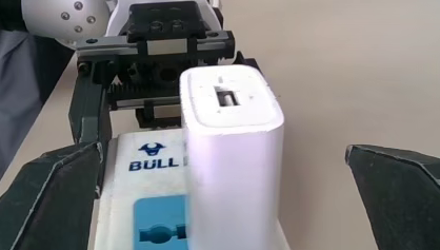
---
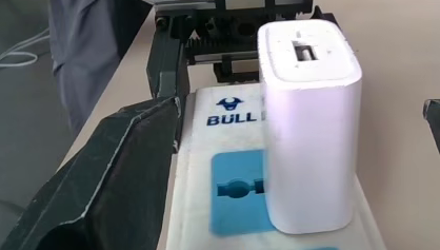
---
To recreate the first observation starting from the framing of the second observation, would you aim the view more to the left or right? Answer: Right
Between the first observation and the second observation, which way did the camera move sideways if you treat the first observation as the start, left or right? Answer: Left
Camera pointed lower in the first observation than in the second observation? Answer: No
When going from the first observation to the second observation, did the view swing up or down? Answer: Down
